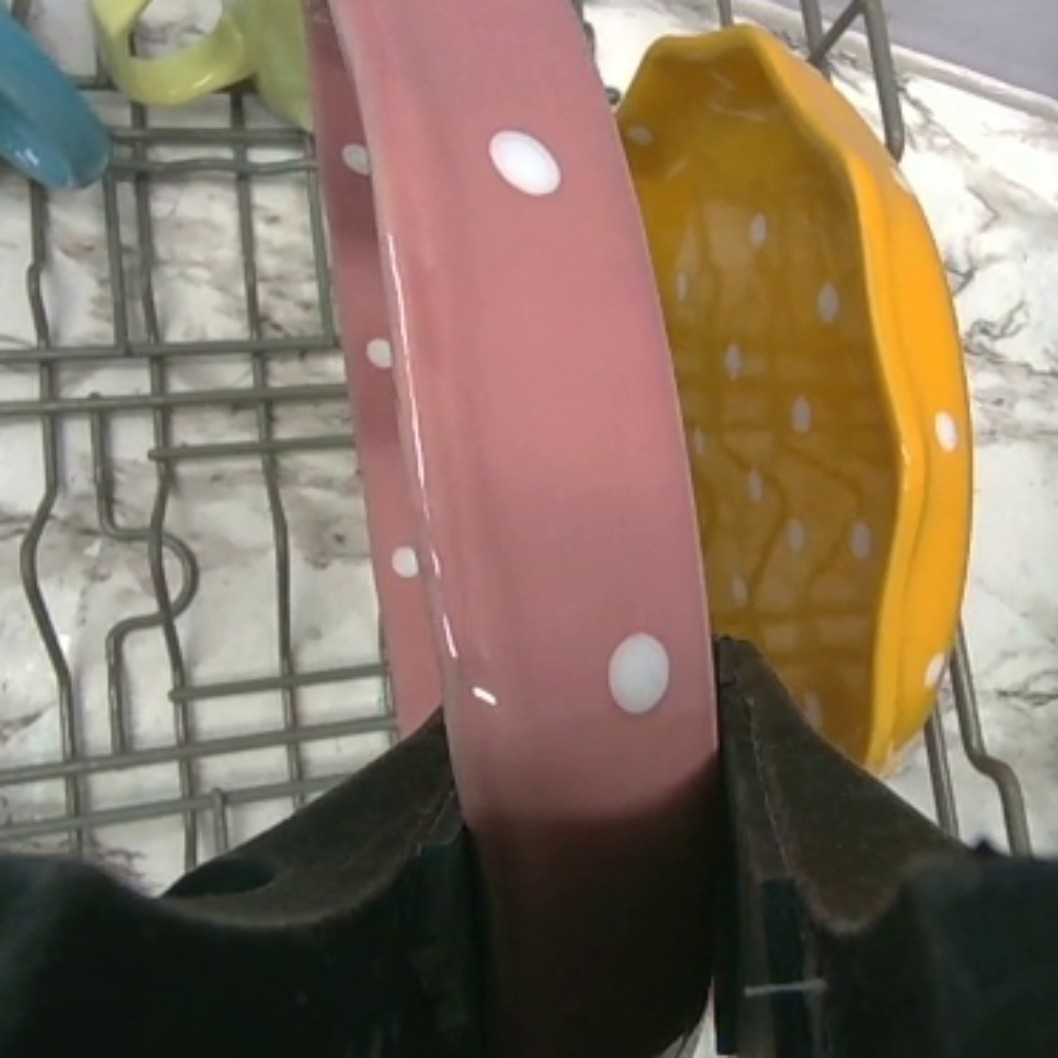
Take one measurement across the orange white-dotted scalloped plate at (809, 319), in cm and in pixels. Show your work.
Physical span ≈ 14.2 cm
Edges: (752, 31), (889, 766)
Apparent span = √((889 - 752)² + (766 - 31)²) = 748 px
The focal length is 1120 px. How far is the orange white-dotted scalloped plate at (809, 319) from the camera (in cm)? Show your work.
Depth = focal length × physical span / apparent span = 1120 × 14.2 / 748 = 21.3 cm
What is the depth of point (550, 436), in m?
0.094
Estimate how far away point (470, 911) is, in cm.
8.7
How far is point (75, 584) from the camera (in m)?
0.315
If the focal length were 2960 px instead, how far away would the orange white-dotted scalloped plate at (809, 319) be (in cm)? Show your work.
Depth = focal length × physical span / apparent span = 2960 × 14.2 / 748 = 56.2 cm
